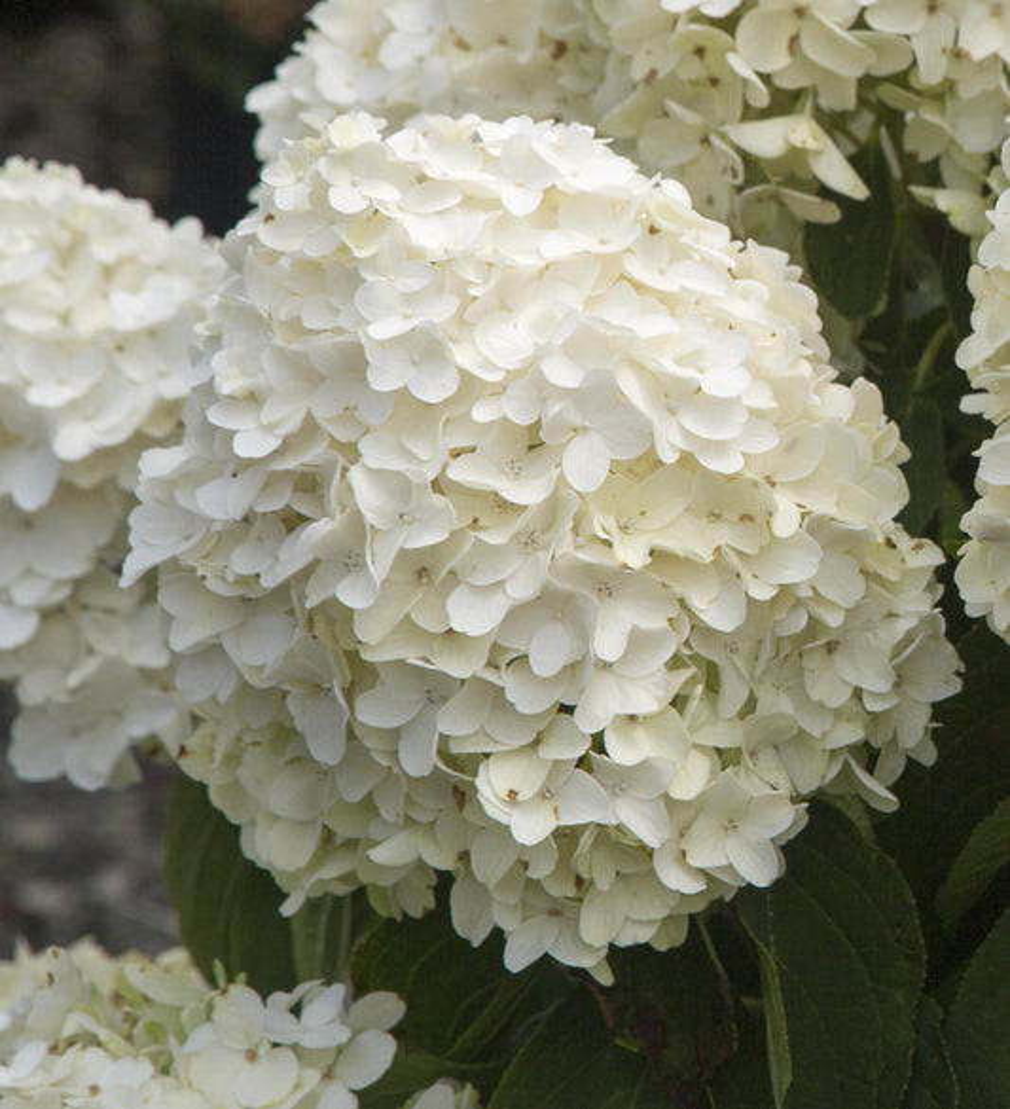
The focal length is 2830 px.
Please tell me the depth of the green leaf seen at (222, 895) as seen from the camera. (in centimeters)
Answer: It's 59.0 centimeters away.
